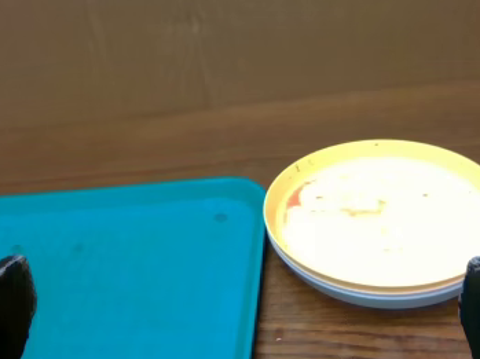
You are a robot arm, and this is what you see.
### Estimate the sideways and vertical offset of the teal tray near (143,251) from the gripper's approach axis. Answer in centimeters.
left by 9.1 cm, down by 20.0 cm

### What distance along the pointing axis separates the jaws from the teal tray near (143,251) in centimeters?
23.6 cm

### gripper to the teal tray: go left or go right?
left

